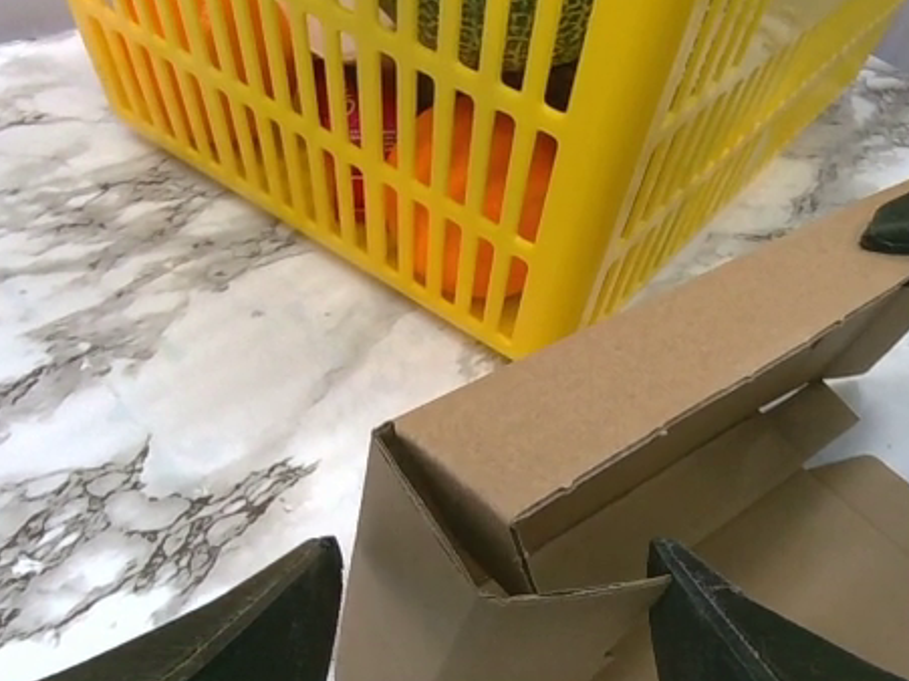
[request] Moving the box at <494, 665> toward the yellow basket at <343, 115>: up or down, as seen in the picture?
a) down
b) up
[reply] b
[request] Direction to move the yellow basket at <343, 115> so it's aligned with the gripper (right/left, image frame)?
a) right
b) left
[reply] a
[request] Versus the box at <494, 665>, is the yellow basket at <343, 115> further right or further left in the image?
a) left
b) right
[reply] a
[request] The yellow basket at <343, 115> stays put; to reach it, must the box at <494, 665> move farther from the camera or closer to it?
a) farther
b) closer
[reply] a
